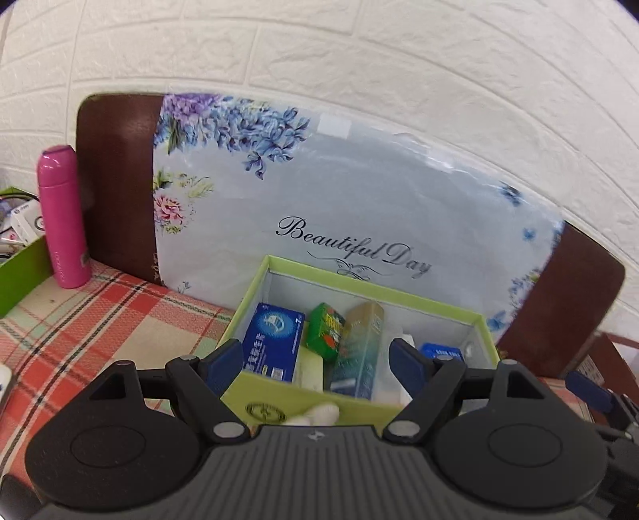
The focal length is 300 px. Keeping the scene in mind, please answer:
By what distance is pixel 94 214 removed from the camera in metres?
0.34

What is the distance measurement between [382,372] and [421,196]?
175 mm

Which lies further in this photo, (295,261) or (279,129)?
(295,261)

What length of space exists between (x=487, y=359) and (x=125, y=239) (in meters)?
0.48

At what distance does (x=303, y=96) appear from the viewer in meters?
0.26

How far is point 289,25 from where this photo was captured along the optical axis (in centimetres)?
21.8

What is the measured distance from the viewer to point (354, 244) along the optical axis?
1.016ft

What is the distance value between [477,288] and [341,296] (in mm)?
165

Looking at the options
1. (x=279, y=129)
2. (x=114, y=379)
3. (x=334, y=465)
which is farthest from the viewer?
(x=279, y=129)

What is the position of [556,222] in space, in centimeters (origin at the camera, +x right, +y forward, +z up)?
(28.3, 26.0, 5.7)

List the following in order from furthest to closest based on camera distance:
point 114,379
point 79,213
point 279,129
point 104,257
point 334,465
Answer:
1. point 104,257
2. point 79,213
3. point 279,129
4. point 114,379
5. point 334,465

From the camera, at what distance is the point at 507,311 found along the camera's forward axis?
32.7cm

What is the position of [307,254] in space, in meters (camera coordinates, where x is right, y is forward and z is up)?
(-0.008, 0.324, 0.018)

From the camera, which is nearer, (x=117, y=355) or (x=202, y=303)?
(x=117, y=355)

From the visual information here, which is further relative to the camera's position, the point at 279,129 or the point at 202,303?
the point at 202,303

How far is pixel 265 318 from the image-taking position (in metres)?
0.32

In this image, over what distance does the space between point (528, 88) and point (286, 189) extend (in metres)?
0.29

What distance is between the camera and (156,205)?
30.9 centimetres

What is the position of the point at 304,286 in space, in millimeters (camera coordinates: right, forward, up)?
(-13, 341, -17)

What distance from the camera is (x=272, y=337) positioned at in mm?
299

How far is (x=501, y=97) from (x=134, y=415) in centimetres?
36.2

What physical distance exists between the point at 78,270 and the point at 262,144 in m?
0.31

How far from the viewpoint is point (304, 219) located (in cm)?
30.2
